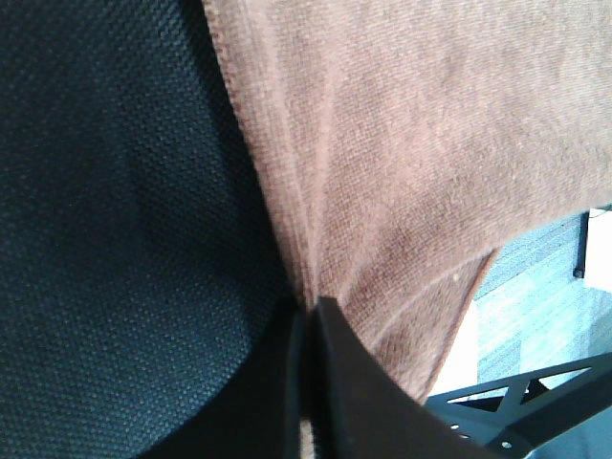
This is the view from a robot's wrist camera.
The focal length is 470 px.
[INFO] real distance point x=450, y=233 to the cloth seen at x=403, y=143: 0.040 meters
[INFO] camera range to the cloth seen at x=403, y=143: 0.163 meters
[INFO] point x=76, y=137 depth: 0.103 meters
